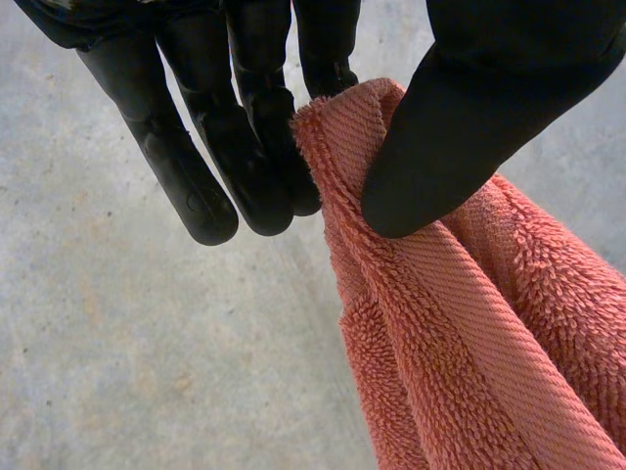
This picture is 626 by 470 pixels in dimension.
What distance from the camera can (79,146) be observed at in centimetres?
72.3

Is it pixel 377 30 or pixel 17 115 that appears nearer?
pixel 17 115

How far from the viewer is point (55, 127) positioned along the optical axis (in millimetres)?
724

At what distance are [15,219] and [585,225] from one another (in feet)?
3.800

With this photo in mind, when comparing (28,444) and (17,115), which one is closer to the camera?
(28,444)

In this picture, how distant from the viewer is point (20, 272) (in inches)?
25.28

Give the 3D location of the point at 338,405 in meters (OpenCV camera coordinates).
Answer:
(0.044, 0.298, 0.680)

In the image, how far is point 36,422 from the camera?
0.588m

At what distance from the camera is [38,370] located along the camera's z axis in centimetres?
60.8

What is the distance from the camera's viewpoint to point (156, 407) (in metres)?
0.624

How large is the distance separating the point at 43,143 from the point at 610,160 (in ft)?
4.092

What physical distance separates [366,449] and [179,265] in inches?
18.28

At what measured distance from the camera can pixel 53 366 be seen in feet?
2.012

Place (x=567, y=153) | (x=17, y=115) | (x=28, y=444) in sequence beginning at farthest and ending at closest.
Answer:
(x=567, y=153), (x=17, y=115), (x=28, y=444)

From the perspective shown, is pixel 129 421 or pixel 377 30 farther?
pixel 377 30

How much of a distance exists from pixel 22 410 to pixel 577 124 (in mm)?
1281

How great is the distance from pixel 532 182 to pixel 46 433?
41.43 inches

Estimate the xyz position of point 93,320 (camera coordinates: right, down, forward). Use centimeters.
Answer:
(-37.2, 13.9, 64.3)

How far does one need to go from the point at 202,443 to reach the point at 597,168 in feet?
3.402

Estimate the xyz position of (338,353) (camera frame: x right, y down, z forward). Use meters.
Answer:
(0.046, 0.213, 0.706)

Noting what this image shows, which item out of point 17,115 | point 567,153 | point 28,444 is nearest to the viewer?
point 28,444

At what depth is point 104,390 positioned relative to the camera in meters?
0.617

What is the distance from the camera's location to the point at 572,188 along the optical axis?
88.8 centimetres
